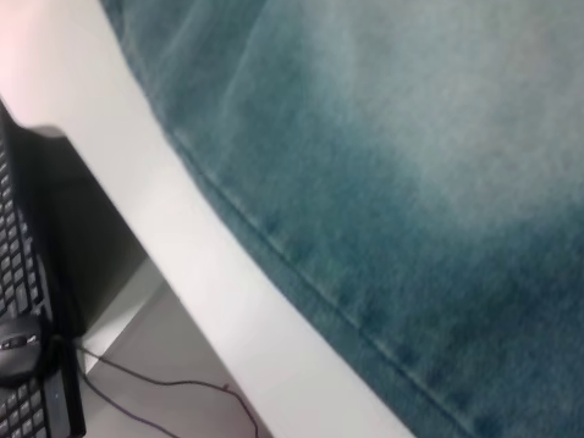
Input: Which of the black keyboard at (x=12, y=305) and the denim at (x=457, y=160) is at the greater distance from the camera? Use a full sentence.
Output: Of the black keyboard at (x=12, y=305) and the denim at (x=457, y=160), the one with the larger depth is the black keyboard.
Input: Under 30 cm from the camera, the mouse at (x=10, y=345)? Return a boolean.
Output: False
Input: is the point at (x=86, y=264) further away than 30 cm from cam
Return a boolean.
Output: True
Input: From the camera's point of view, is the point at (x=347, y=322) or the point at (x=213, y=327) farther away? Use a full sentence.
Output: For the point at (x=213, y=327) versus the point at (x=347, y=322), the deeper object is the point at (x=213, y=327).
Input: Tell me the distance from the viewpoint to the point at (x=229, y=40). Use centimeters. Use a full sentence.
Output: From where the picture was taken, the point at (x=229, y=40) is about 34.7 cm away.
